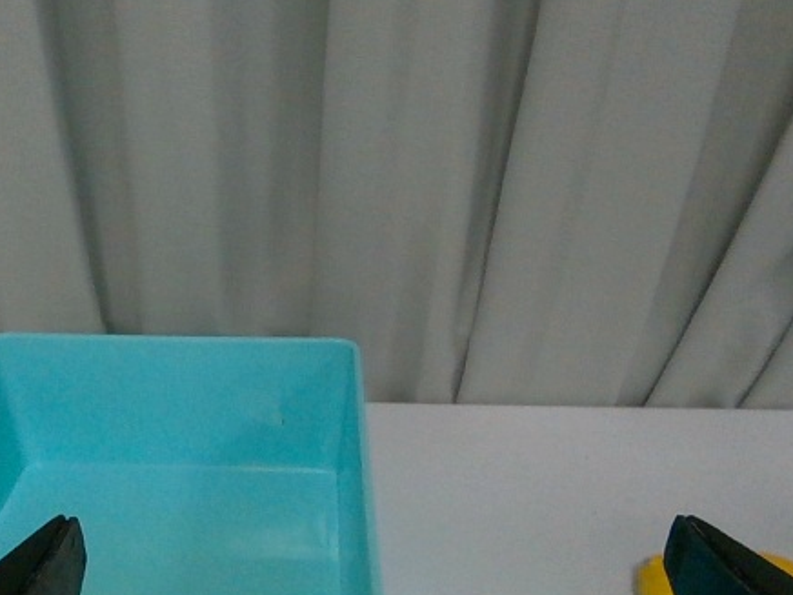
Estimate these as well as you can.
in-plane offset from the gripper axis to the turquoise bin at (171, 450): Left by 0.095 m; down by 0.229 m
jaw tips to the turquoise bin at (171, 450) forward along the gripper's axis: 0.327 m
